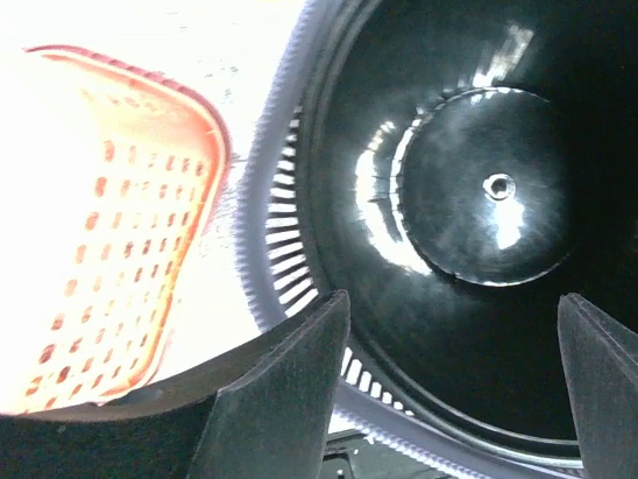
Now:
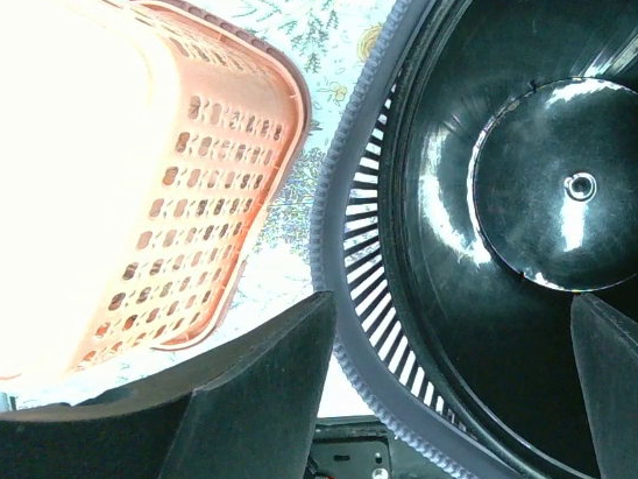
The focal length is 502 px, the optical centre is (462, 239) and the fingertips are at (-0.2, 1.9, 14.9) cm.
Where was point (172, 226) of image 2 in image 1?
[100, 271]
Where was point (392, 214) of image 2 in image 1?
[314, 225]
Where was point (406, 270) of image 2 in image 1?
[339, 283]
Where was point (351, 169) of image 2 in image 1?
[266, 185]
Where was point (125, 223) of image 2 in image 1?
[50, 271]
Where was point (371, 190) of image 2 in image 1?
[290, 204]
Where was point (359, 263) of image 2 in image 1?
[288, 280]
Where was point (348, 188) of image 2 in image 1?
[266, 202]
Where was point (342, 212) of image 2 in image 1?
[267, 227]
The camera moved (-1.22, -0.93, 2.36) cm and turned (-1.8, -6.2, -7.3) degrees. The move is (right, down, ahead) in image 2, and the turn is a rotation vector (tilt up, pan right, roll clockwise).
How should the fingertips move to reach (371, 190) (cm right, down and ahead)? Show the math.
Match in image 1: (290, 204)
Lens distortion: small
Corrected for the turn = (290, 204) rotated by (1.8, 6.2, 7.3) degrees = (355, 172)
Shift in y = 172 - 190 = -18 px
Pixels from centre = 172 - 239 = -67 px
Depth = (focal length * move down - pixels from centre * move ahead) / shift = (502 * (-0.93) - (-67) * 2.36) / (-18) = (-466.86 - (-158.12)) / (-18) = -308.74 / (-18) = 17.2 cm
Right of the camera = (x - centre x) * depth / focal length = (371 - 462) * 17.2 / 502 = -3.1 cm
Down from the camera = (y - centre y) * depth / focal length = (190 - 239) * 17.2 / 502 = -1.7 cm
From the fingertips = (right, down, depth) - fingertips = (-3.1, -1.7, 17.2) - (-0.2, 1.9, 14.9) = (-2.9, -3.6, 2.3) cm
Between the fingers? no
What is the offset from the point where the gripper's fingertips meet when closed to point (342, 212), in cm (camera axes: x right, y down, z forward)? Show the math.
Match in image 1: (267, 227)
Lens distortion: small
Corrected for the turn = (267, 227) rotated by (1.8, 6.2, 7.3) degrees = (331, 191)
Shift in y = 191 - 212 = -21 px
Pixels from centre = 191 - 239 = -48 px
Depth = (focal length * move down - pixels from centre * move ahead) / shift = (502 * (-0.93) - (-48) * 2.36) / (-21) = (-466.86 - (-113.28)) / (-21) = -353.58 / (-21) = 16.8 cm
Right of the camera = (x - centre x) * depth / focal length = (342 - 462) * 16.8 / 502 = -4.0 cm
Down from the camera = (y - centre y) * depth / focal length = (212 - 239) * 16.8 / 502 = -0.9 cm
From the fingertips = (right, down, depth) - fingertips = (-4.0, -0.9, 16.8) - (-0.2, 1.9, 14.9) = (-3.8, -2.8, 1.9) cm
Between the fingers? no
